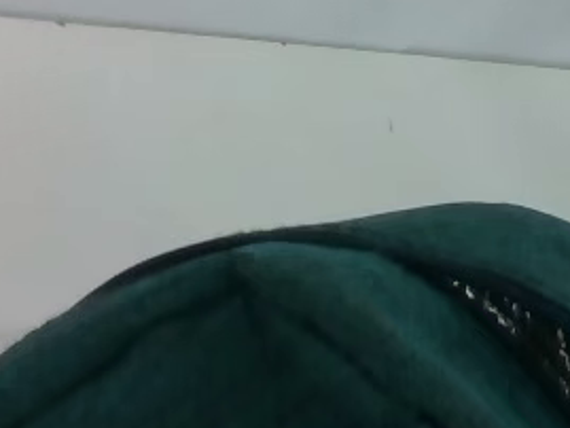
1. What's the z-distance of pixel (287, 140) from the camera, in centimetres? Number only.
54.7
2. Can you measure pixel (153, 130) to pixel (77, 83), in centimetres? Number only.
3.3
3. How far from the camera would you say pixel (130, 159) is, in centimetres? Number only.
46.9
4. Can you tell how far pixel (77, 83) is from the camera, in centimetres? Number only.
47.4
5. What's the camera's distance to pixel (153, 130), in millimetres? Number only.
488
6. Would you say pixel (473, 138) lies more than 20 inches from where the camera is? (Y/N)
Y
